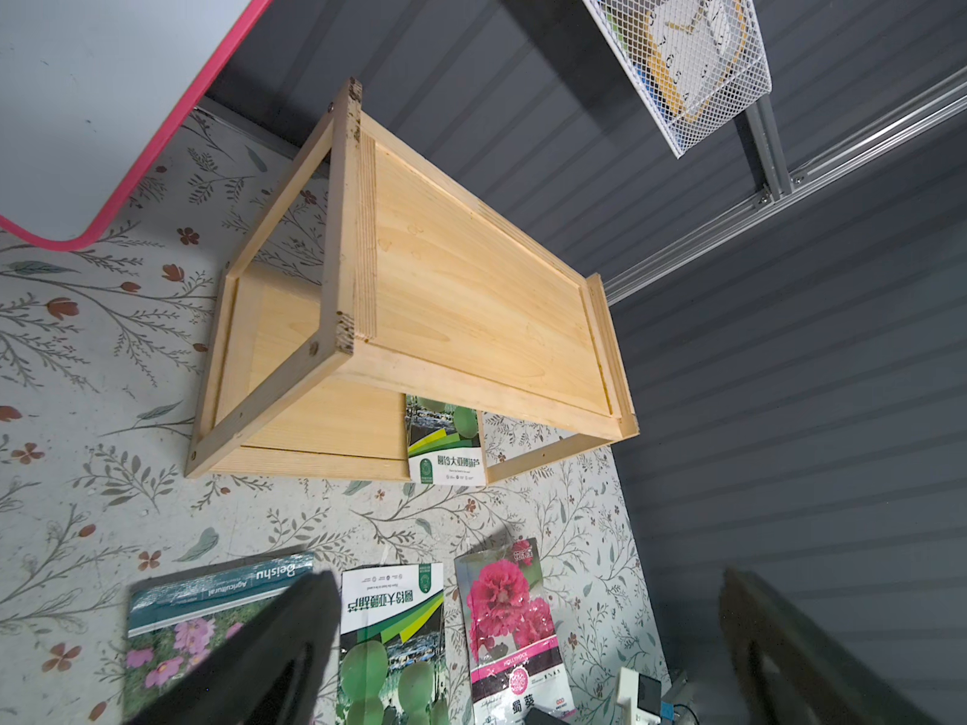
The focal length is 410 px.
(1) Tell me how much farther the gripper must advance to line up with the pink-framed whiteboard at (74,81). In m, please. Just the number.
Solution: 0.203
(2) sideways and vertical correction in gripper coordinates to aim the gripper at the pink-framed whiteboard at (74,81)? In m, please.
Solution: 0.247 left, 0.116 up
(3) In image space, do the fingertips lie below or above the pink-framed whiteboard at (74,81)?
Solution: below
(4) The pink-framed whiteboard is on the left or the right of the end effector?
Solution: left
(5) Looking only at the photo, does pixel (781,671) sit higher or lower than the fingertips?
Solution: lower
